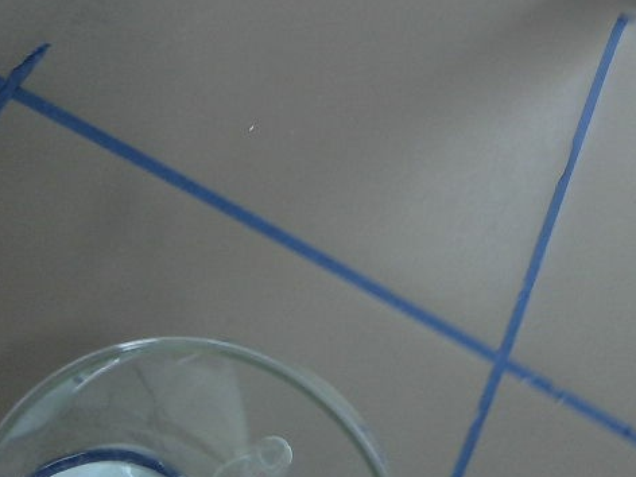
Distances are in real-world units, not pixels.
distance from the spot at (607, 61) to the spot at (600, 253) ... 0.18 meters
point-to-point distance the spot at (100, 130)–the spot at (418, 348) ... 0.27 meters
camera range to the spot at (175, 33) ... 0.46 meters
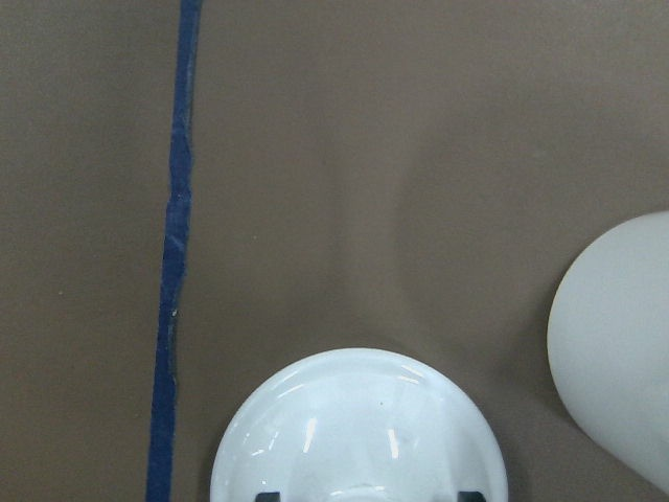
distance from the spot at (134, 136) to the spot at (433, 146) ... 0.12 meters
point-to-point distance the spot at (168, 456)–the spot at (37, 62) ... 0.16 meters
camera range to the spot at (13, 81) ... 0.19 meters
